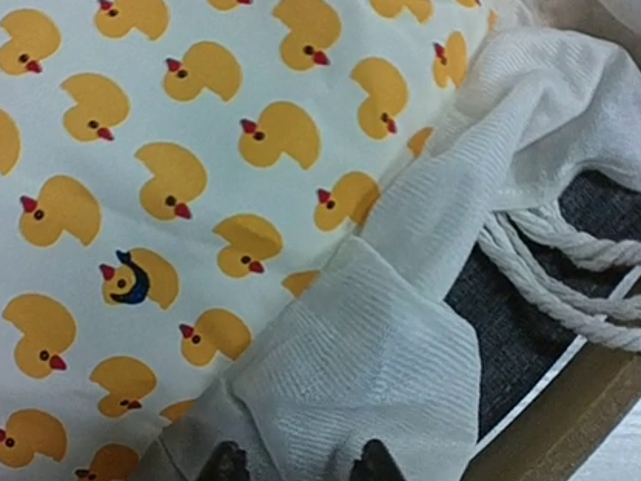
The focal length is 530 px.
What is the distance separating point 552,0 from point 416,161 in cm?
7.8

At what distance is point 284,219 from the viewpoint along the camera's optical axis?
0.109 metres

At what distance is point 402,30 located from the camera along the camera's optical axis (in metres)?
0.111

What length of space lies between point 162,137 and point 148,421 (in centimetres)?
6.3

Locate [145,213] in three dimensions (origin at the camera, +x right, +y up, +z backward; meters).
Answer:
(-0.036, 0.005, -0.104)

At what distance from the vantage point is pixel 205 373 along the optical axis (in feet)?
0.361

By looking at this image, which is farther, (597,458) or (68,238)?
(597,458)

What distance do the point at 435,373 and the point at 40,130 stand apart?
94 millimetres

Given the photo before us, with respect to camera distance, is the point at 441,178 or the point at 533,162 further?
the point at 533,162

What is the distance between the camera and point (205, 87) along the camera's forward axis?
106mm

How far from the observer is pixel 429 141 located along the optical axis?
0.381 ft

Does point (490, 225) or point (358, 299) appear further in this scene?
point (490, 225)

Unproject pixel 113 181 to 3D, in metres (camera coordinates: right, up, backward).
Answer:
(-0.042, 0.012, -0.102)

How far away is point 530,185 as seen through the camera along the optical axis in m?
0.140

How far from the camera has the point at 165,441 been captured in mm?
112

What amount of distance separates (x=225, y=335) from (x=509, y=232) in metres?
0.084

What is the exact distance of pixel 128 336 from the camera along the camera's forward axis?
0.346 feet
